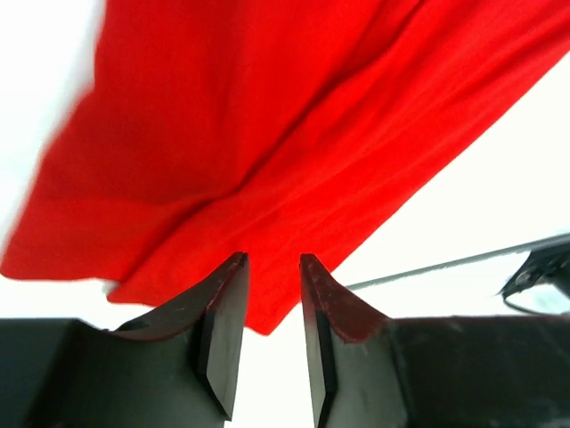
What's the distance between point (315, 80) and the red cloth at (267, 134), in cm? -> approx. 3.6 centimetres
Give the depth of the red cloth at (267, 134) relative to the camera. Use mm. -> approx. 181 millimetres
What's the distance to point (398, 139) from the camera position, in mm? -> approx. 219 millimetres
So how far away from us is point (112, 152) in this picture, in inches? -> approx. 6.2 inches
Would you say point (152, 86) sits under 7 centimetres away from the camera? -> no
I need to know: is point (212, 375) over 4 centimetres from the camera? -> yes
